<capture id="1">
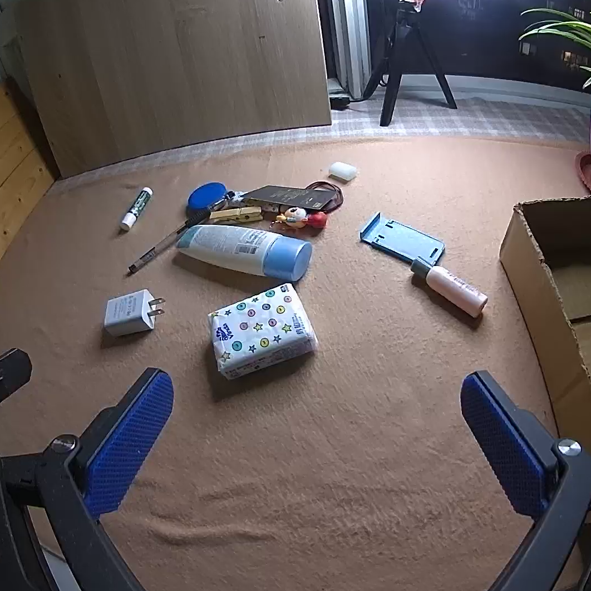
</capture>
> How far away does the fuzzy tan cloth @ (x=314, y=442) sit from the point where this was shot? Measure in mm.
Measured from the camera, the fuzzy tan cloth @ (x=314, y=442) is 219 mm away.
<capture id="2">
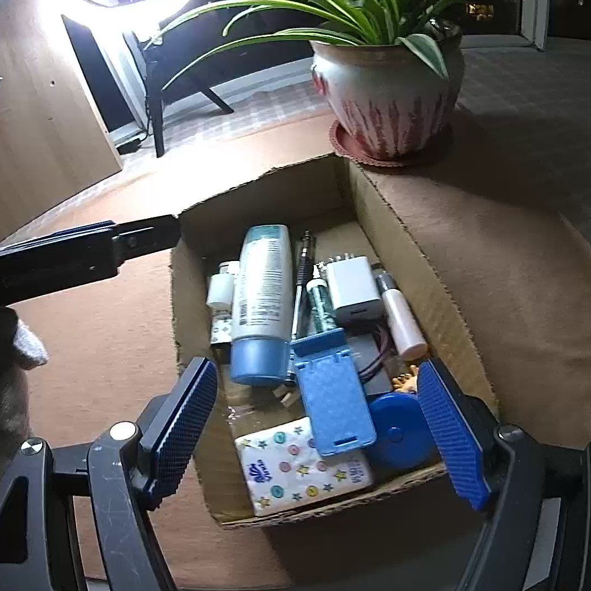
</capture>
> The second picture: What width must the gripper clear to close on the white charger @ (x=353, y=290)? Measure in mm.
The width of the white charger @ (x=353, y=290) is 35 mm.
